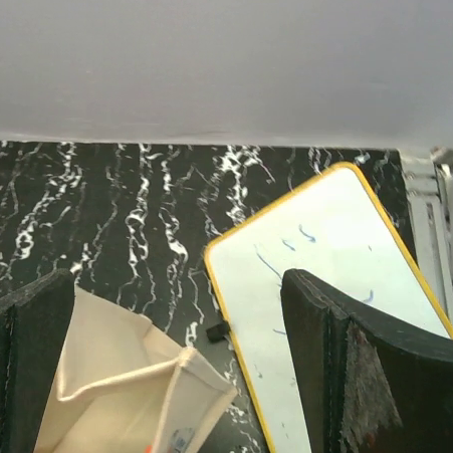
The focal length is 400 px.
**Question:** What is the Euclidean distance from the gripper fingertips to the bag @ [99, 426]?
Options: 14.7 inches | 27.3 inches
**Answer:** 14.7 inches

